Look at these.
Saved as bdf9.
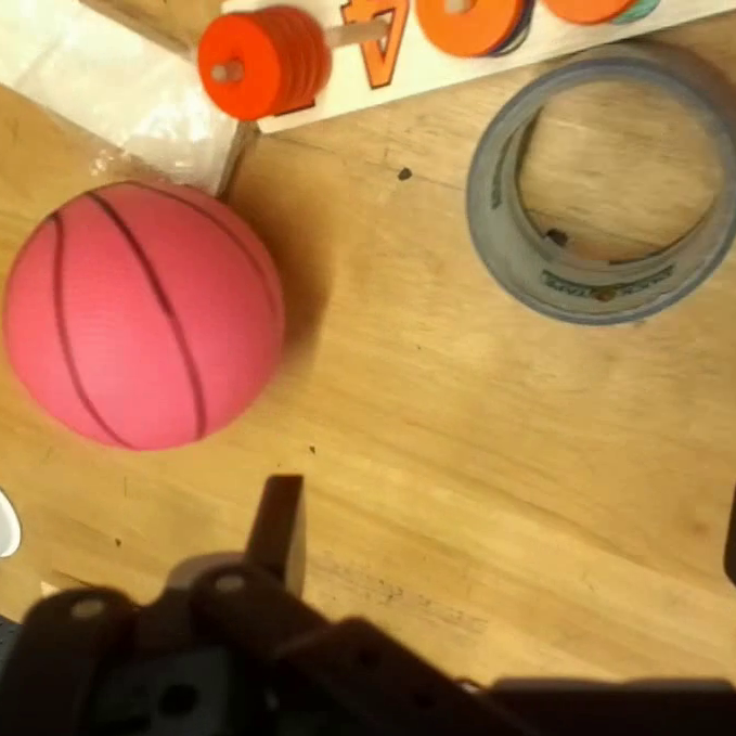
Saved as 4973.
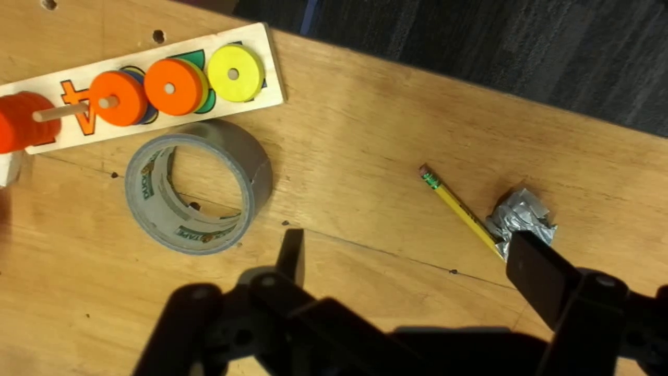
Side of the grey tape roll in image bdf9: right.
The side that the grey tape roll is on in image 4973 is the left.
